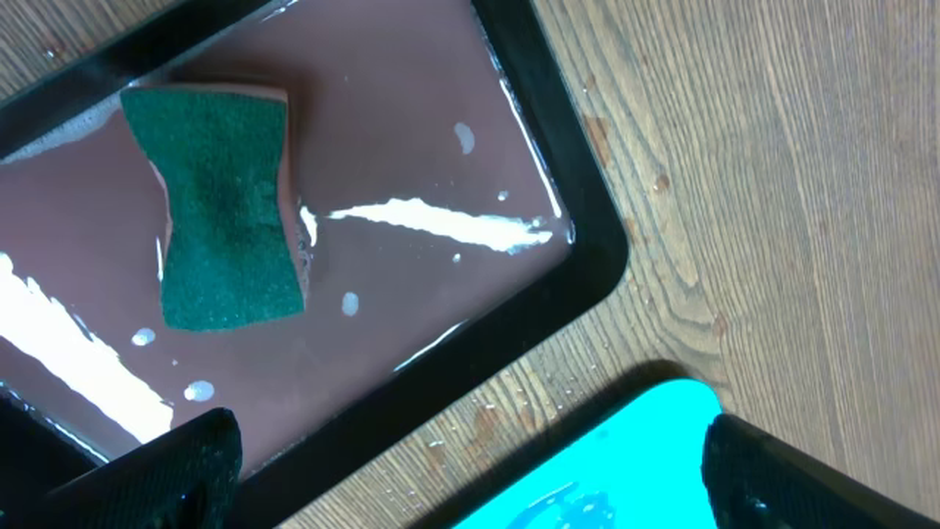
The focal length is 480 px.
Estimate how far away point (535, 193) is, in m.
0.24
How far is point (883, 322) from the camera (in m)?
0.38
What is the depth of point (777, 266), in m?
0.32
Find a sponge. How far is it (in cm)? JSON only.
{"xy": [210, 132], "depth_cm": 16.7}
